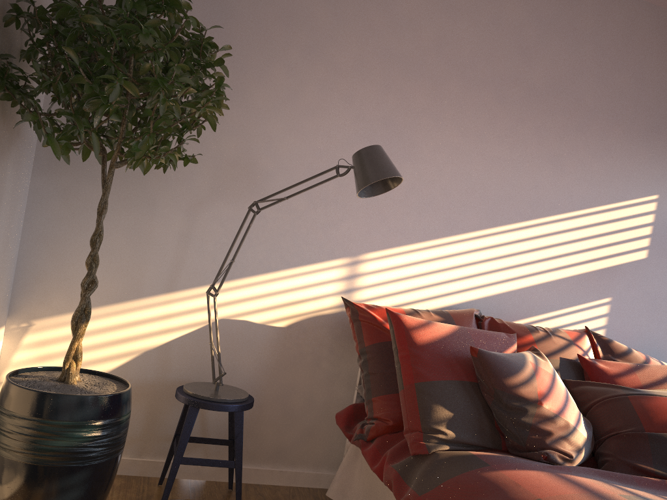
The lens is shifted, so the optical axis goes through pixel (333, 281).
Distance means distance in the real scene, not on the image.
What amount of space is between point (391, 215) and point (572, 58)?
1371 millimetres

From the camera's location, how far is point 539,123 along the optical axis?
10.3 feet

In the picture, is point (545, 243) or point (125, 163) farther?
point (545, 243)

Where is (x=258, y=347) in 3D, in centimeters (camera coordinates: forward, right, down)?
(279, -36, 32)

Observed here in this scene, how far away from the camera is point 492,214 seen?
3094mm

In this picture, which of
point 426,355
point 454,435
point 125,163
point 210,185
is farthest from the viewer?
point 210,185

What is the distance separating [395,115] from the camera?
2911 mm

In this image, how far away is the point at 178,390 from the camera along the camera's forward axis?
2.41 m

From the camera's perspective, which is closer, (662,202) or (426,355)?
(426,355)

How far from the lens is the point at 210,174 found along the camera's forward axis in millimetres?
2682

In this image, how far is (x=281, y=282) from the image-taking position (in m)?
2.80

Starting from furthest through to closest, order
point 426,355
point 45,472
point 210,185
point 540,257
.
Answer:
point 540,257, point 210,185, point 426,355, point 45,472

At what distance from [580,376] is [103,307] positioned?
226 centimetres

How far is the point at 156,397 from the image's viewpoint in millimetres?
2679

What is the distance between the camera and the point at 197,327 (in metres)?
2.71

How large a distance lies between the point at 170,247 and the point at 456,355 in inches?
53.8

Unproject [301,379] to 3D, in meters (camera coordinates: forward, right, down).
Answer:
(2.86, -0.16, 0.48)

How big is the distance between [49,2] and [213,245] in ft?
3.87

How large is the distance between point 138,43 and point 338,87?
4.25ft

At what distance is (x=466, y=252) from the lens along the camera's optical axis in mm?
3068

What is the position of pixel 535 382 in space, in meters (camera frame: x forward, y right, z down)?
(2.32, 0.81, 0.41)

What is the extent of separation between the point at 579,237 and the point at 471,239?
679 millimetres

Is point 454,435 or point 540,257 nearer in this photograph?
point 454,435
